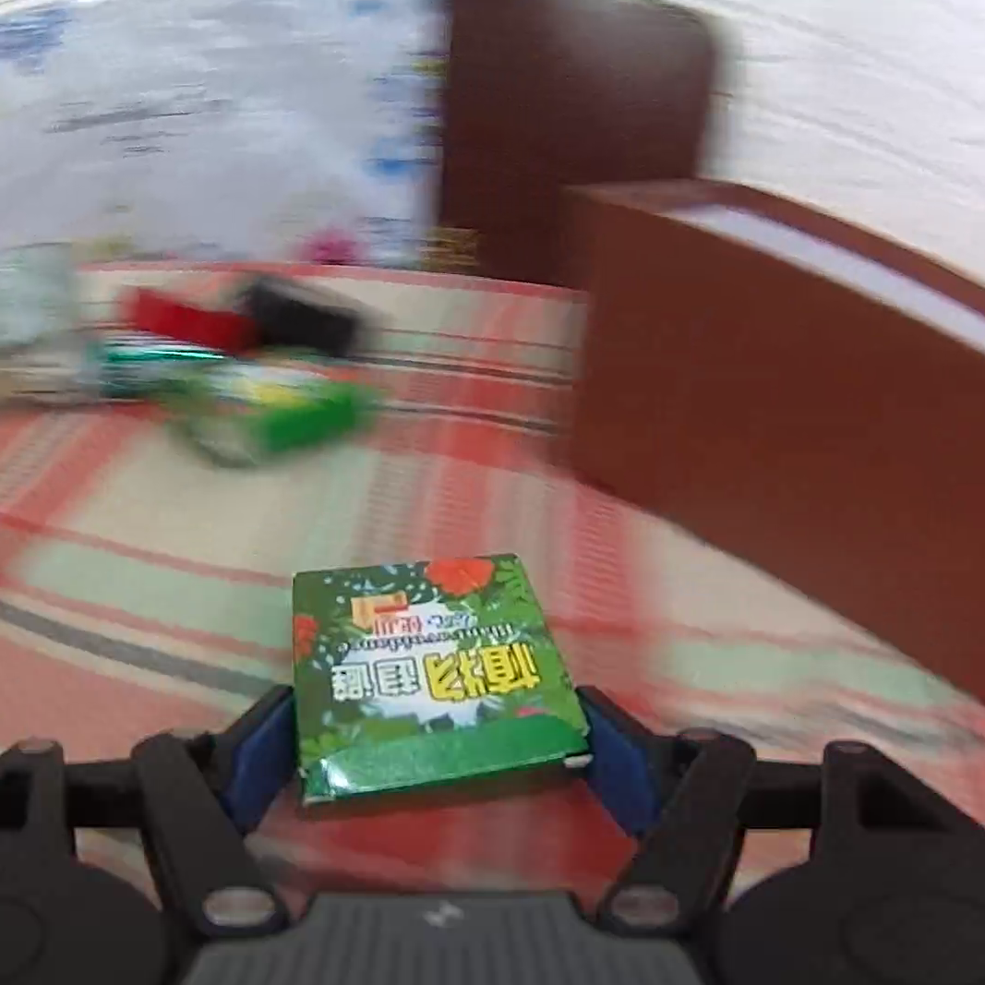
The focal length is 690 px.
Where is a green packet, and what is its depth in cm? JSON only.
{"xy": [426, 674], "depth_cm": 12.8}
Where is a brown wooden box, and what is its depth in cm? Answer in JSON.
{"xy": [841, 425], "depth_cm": 17.8}
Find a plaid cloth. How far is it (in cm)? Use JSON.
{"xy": [56, 646], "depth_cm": 16.7}
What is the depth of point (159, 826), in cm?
6.8
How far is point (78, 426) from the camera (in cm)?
26.2
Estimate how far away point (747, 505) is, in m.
0.216
